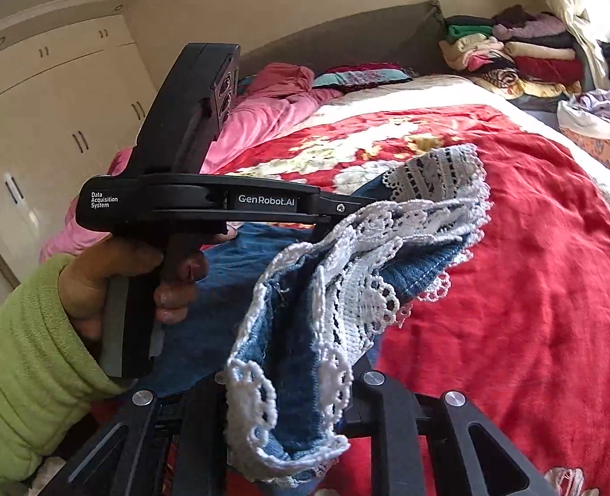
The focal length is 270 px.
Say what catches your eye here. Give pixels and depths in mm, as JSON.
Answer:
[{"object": "denim", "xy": [230, 303], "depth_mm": 223}, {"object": "pink quilt", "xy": [266, 110], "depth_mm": 987}]

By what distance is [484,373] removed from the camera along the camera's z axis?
11.7 cm

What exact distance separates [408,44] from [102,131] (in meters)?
2.678

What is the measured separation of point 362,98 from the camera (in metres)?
1.141

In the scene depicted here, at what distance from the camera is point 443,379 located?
126 mm

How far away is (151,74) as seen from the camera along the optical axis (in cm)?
225.0

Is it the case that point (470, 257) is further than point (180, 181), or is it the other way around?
point (470, 257)

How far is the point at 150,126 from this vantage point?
0.105 meters

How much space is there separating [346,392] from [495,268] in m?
0.170

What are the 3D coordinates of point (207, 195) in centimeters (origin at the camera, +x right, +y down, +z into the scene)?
(-3.8, -2.1, 10.1)

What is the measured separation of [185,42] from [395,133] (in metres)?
2.756

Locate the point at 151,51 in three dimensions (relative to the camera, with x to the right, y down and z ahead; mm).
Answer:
(-1674, -2209, 2047)

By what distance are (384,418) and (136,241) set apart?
125 mm

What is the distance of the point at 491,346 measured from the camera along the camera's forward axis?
0.414 feet

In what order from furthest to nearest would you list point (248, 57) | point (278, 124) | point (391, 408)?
point (248, 57), point (278, 124), point (391, 408)

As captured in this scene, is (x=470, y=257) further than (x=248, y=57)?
No

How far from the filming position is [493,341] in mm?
128

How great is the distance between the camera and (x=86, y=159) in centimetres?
172.9
